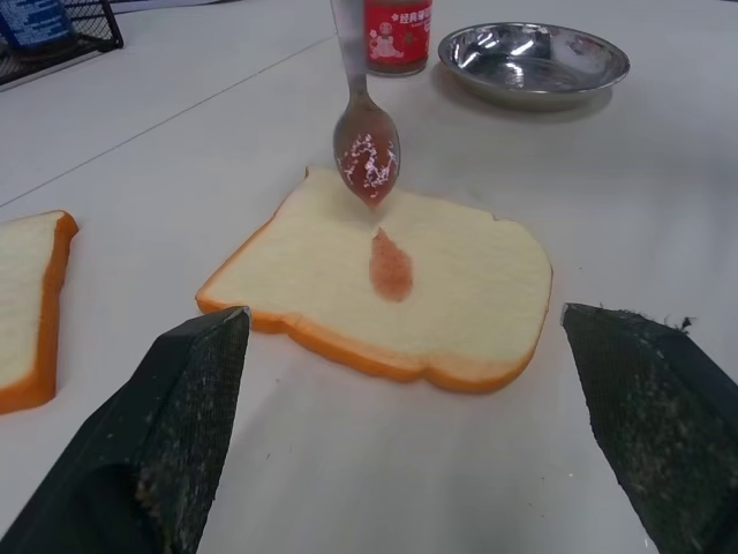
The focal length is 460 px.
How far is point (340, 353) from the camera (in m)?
0.173
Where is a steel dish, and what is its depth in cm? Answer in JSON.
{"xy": [533, 61], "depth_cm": 37.9}
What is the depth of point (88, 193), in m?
0.261
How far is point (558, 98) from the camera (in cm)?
31.2
